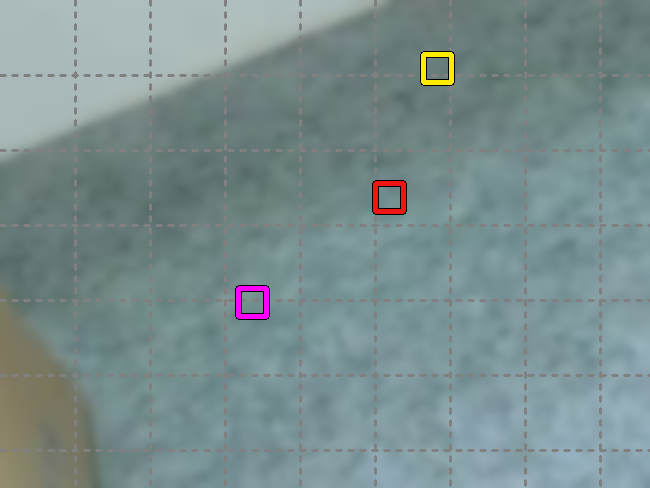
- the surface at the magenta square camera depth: 33 cm.
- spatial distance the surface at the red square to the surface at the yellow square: 7 cm.
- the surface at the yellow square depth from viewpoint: 39 cm.
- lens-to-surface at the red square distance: 35 cm.
